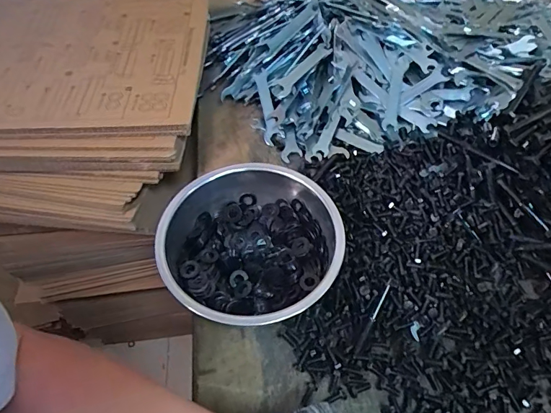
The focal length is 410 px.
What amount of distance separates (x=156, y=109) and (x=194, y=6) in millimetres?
215

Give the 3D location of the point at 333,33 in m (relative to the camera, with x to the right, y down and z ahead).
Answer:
(0.085, -0.253, 0.598)

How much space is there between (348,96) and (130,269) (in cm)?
50.8

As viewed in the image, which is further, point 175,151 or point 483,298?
point 175,151

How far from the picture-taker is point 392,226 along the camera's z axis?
0.425m

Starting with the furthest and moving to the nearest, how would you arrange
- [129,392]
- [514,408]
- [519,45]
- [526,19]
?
[526,19] → [519,45] → [514,408] → [129,392]

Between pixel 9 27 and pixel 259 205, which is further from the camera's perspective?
pixel 9 27

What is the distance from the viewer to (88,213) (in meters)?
0.499

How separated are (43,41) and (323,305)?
1.701 feet

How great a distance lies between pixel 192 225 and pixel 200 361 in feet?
0.453

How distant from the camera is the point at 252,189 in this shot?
45.3 cm

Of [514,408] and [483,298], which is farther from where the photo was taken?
[483,298]

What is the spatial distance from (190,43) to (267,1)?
0.498 feet

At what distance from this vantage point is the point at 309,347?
14.96 inches

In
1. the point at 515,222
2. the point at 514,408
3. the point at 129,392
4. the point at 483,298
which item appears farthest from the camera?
the point at 515,222

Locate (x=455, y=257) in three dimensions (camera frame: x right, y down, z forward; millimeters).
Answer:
(185, 53, 421)

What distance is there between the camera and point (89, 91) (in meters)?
0.519

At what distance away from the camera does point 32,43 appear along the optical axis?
1.906 ft

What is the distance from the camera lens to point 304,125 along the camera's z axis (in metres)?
0.531

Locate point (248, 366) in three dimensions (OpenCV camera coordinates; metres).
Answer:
(-0.025, 0.149, 0.381)

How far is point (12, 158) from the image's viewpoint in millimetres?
479

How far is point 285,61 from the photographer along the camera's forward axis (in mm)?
575

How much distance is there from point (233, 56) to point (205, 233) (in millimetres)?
299
